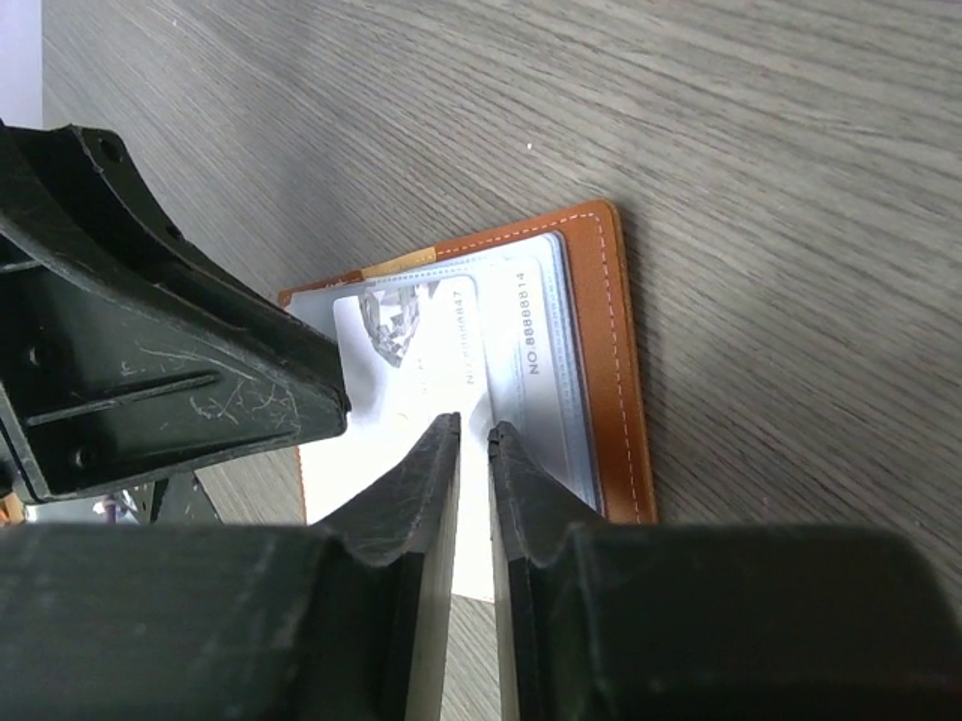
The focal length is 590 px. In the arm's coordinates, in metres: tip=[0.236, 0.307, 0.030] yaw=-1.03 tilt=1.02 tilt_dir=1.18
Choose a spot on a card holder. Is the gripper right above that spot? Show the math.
Card holder: pixel (589, 226)
Going straight down, the gripper lands at: (486, 427)
Gap right in the picture ~ 0.028 m
Gap up in the picture ~ 0.051 m
Picture right, in the arm's axes = (cos(yaw), sin(yaw)) = (cos(-1.03), sin(-1.03)) = (0.515, -0.857)
Picture up, in the arm's axes = (-sin(yaw), cos(yaw)) = (0.857, 0.515)
Move = gap right * picture right + gap up * picture up = 0.028 * (0.515, -0.857) + 0.051 * (0.857, 0.515) = (0.058, 0.002) m
Goal = tip + move = (0.236, 0.307) + (0.058, 0.002) = (0.294, 0.309) m
Distance to move = sqrt(0.058**2 + 0.002**2) = 0.058 m
Lined up (within 0.02 m)? 0.058 >= 0.02, so no
